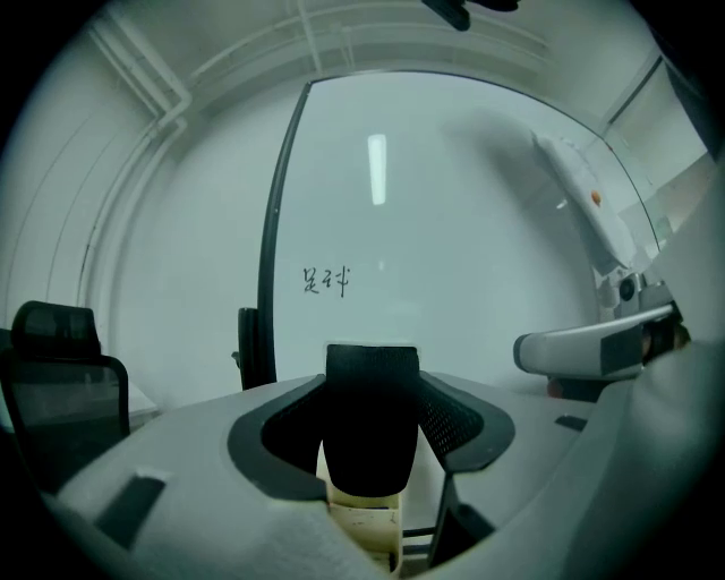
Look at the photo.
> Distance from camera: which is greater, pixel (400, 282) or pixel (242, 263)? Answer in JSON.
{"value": "pixel (242, 263)"}
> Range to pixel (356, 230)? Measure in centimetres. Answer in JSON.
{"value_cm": 16.7}
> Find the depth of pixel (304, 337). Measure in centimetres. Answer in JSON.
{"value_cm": 15.4}
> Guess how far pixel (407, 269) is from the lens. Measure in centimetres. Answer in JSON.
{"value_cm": 15.7}
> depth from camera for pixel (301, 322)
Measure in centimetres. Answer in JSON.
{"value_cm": 15.6}
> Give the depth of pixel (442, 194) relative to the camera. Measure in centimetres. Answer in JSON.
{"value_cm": 16.7}
